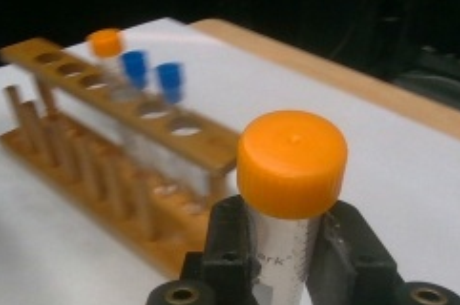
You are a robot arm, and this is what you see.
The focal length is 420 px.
What's the orange cap's width in cm?

1.7

Tell me the distance between the camera and the wooden rack. Report lengths in cm.

27.3

